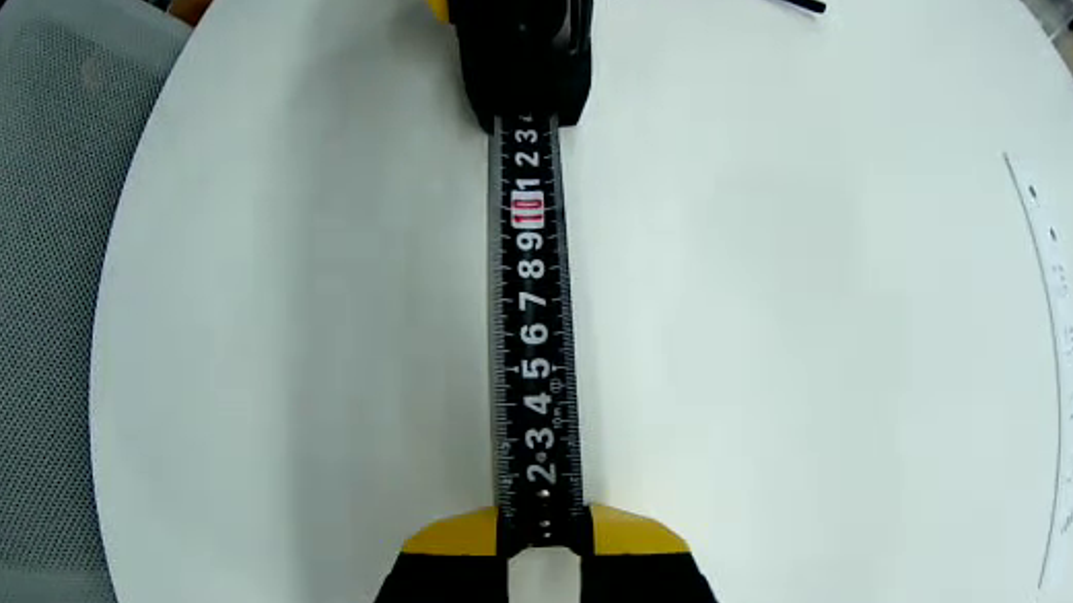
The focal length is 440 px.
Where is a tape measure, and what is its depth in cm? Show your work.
Pixel: (532, 334)
Edge pixels: (490, 334), (572, 329)
Apparent size = sqrt((572 - 490)**2 + (334 - 329)**2) = 82 px
Physical size ~ 2.3 cm
Distance from the camera = focal length * physical size / apparent size = 440 * 2.3 / 82 = 12.3 cm
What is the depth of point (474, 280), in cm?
14.4
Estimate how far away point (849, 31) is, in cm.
17.1
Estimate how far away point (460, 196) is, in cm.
15.1
